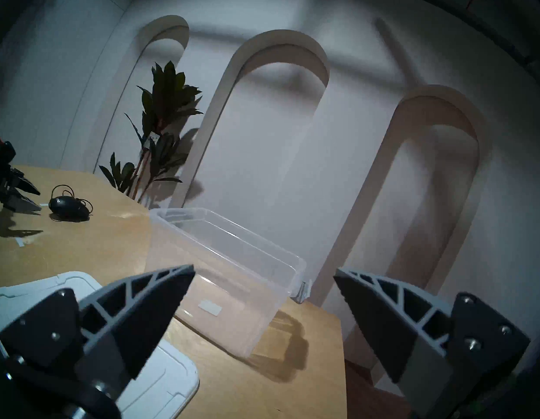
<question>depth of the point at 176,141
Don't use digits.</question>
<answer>one hundred fifty-six centimetres</answer>
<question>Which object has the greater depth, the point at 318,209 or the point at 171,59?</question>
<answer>the point at 171,59</answer>
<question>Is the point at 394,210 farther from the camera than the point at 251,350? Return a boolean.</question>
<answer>true</answer>
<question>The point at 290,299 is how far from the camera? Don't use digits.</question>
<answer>sixty-one centimetres</answer>
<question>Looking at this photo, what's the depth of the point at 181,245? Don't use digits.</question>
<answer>thirty-three centimetres</answer>
